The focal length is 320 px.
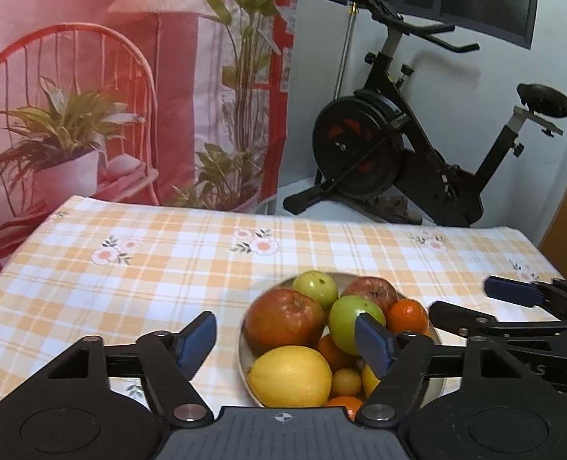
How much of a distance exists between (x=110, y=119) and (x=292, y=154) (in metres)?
1.135

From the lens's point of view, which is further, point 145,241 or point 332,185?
point 332,185

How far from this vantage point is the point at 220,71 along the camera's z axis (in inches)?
27.99

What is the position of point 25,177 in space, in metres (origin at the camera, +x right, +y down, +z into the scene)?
(-0.444, -0.096, 0.413)

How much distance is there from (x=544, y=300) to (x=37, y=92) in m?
0.690

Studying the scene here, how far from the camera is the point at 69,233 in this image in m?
0.400

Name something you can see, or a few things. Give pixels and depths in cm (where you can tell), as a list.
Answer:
- green apple (348, 320)
- checked worktop (119, 277): 34.2 cm
- yellow lemon (289, 376): 21.0 cm
- red apple (284, 320): 25.1 cm

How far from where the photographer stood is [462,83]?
1.149 metres

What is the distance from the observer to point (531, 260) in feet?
1.492

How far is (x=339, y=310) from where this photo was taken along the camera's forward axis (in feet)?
0.783

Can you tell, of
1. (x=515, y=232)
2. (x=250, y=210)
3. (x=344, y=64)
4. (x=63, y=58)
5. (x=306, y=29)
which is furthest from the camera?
(x=344, y=64)

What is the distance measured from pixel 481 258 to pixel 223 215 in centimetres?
42.0

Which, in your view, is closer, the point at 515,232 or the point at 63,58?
the point at 63,58

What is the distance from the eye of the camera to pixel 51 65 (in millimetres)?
371

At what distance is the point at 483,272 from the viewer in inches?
16.39

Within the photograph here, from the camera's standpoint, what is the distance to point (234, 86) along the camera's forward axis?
77.3 centimetres

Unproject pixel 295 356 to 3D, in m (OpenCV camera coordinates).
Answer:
(0.009, 0.092, 0.220)

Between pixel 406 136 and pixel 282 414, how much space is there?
1.315 m
